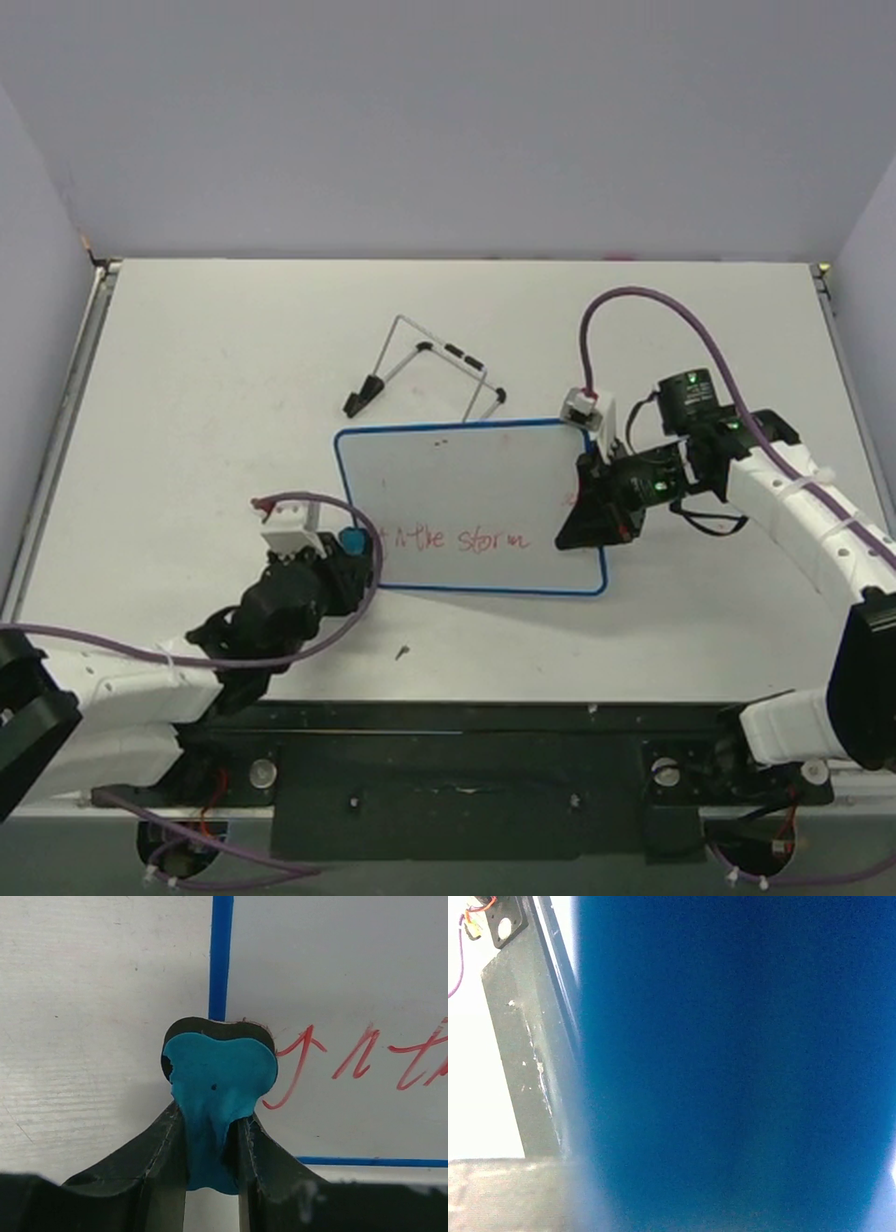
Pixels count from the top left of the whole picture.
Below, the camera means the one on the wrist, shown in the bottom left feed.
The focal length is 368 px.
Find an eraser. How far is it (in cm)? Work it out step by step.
Pixel: (217, 1072)
Endpoints: (208, 1186), (223, 1024)
Size in pixels = sqrt((223 - 208)**2 + (1186 - 1024)**2) = 163 px
True size ~ 5.4 cm
Distance = focal length * true size / size in pixels = 368 * 5.4 / 163 = 12.2 cm
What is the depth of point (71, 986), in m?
0.175
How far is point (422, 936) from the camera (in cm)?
12.1
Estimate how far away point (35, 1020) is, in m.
0.165
